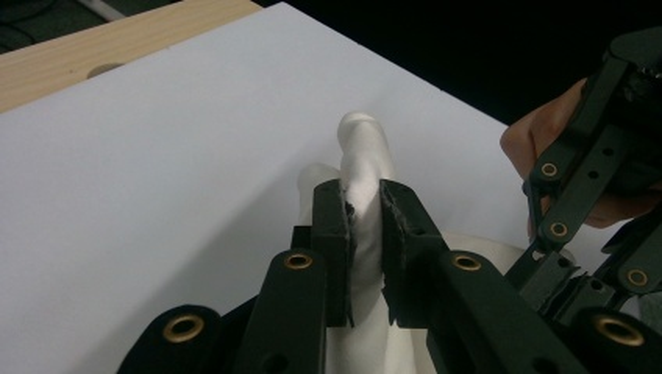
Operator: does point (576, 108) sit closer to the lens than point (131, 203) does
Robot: Yes
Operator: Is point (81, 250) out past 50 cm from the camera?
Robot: No
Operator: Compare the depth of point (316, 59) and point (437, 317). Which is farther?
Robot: Point (316, 59)
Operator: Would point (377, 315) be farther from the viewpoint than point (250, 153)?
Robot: No
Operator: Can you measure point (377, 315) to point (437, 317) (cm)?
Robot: 2.3 cm
